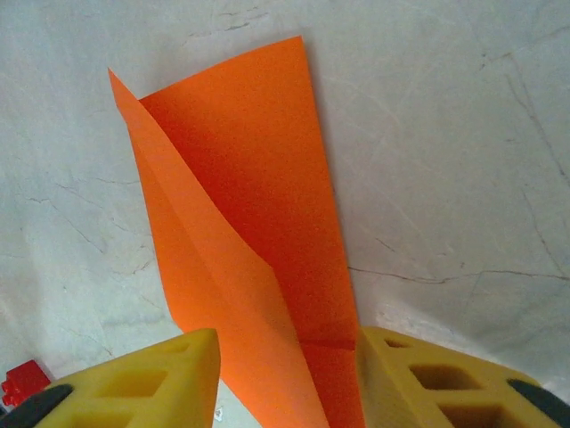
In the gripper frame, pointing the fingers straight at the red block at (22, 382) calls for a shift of 204 millimeters to the left and 165 millimeters down.
